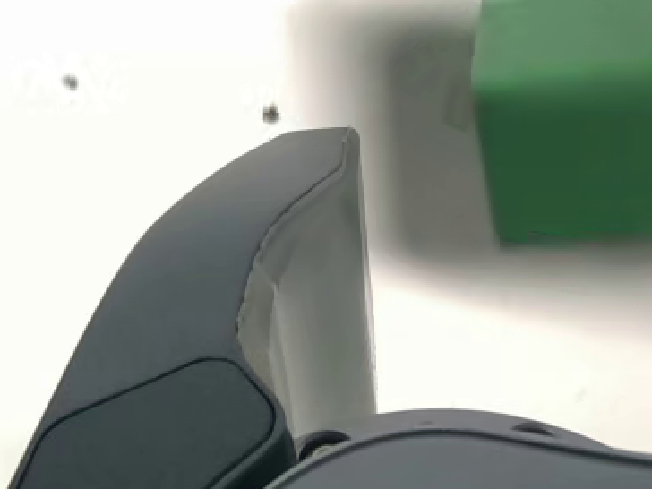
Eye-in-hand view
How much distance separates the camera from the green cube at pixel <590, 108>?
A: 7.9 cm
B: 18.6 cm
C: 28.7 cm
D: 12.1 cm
D

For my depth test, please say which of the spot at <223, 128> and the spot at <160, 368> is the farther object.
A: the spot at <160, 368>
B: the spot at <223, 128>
B

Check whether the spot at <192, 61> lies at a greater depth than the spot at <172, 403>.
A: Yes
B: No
A

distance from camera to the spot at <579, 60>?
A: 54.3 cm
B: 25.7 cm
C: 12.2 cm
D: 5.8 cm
C

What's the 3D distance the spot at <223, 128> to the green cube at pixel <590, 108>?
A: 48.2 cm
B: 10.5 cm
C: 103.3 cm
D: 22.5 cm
B

